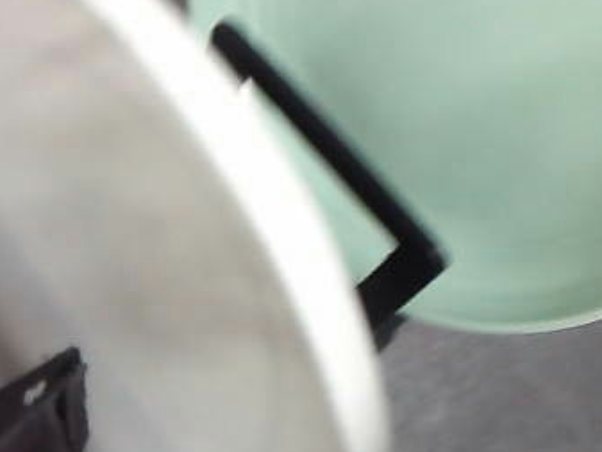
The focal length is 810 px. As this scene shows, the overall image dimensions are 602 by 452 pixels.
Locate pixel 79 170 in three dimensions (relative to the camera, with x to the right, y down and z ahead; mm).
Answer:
(-50, -13, 186)

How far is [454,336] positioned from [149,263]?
0.170m

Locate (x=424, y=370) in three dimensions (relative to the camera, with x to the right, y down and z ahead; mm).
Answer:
(48, 56, 315)

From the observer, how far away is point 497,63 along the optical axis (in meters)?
0.266

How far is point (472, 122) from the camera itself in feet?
0.905

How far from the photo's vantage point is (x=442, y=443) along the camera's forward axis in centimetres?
30.7

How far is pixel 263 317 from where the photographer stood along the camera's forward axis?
164 millimetres

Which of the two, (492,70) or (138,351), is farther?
(492,70)

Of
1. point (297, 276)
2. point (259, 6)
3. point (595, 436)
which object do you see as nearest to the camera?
point (297, 276)

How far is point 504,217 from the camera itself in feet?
0.902

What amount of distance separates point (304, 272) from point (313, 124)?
14.7 cm

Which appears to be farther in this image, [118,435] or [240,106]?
[118,435]

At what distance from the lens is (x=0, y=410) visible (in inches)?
4.26

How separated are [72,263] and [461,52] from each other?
14.6 cm

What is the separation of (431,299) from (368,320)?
0.077 feet

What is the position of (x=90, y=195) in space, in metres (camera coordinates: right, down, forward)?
(-0.048, -0.007, 0.188)

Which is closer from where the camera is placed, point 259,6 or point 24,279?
point 24,279

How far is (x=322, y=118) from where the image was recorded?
25.8 cm

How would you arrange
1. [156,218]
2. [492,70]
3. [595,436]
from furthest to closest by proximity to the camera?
[595,436]
[492,70]
[156,218]

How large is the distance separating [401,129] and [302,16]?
0.056m

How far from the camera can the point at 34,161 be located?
0.197 metres

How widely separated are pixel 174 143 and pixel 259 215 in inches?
1.98

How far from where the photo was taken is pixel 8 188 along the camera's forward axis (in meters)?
0.211
